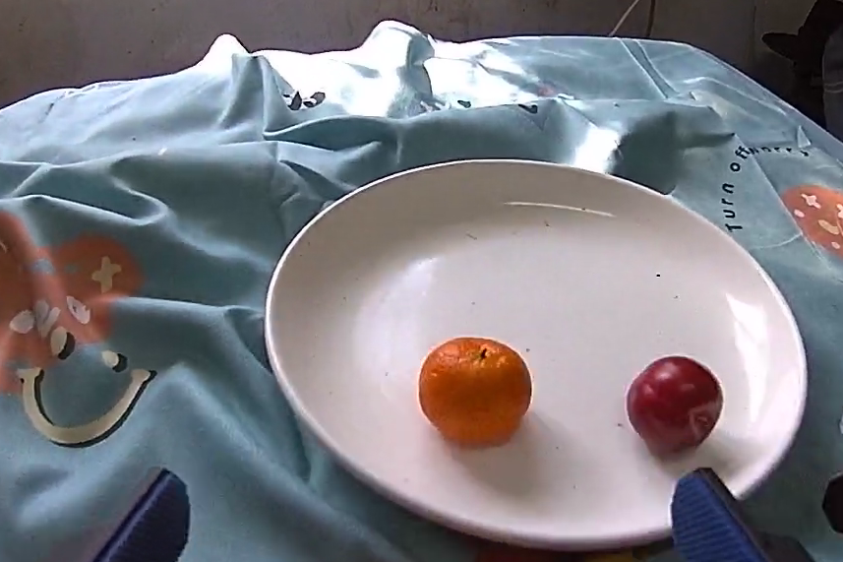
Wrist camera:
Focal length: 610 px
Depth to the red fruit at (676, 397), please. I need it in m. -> roughly 0.226 m
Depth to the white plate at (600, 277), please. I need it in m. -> roughly 0.330 m
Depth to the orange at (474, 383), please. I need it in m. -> roughly 0.227 m
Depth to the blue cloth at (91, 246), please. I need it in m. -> roughly 0.300 m
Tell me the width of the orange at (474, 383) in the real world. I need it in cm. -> roughly 4.4 cm
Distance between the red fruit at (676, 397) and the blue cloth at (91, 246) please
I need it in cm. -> roughly 30.5 cm
